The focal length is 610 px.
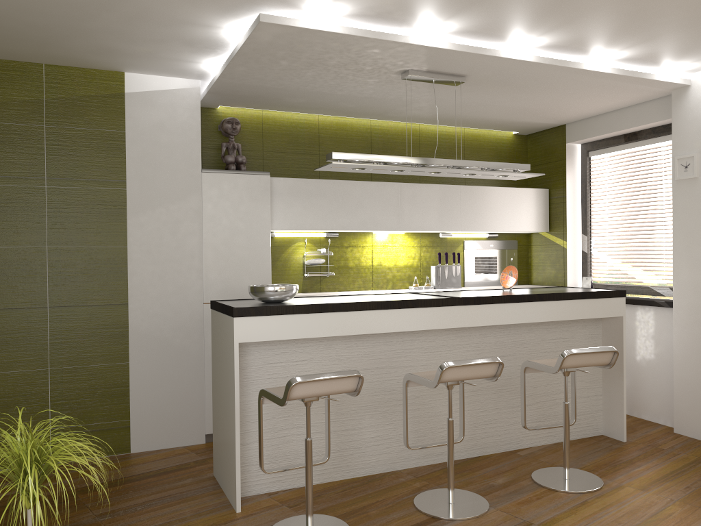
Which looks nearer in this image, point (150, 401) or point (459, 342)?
point (459, 342)

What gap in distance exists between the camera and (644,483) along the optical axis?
3.71 meters

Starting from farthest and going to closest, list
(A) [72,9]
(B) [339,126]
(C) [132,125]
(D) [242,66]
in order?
(B) [339,126] → (C) [132,125] → (D) [242,66] → (A) [72,9]

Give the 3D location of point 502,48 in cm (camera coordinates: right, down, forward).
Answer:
(99, -140, 396)

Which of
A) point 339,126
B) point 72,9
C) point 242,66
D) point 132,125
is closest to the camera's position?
point 72,9

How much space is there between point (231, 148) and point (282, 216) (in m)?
0.70

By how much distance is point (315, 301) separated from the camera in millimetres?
3834

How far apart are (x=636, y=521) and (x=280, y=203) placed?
10.9 feet

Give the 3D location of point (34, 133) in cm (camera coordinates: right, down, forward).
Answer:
(-215, -88, 414)

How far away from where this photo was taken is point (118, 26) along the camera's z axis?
138 inches

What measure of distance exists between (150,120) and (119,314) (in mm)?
1421

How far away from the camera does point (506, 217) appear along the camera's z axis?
5902mm

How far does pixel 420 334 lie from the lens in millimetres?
4054

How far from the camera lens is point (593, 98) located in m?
4.92

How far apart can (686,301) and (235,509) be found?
3.61 metres

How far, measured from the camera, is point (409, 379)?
3.45m

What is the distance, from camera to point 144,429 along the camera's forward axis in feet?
14.6

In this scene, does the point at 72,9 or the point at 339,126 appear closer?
the point at 72,9

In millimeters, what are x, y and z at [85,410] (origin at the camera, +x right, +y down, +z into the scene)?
(-1867, 1038, 4273)

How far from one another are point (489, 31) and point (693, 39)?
52.9 inches

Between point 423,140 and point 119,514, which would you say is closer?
point 119,514

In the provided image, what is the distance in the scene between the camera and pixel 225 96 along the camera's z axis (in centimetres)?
475

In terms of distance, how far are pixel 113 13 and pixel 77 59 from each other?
94 centimetres
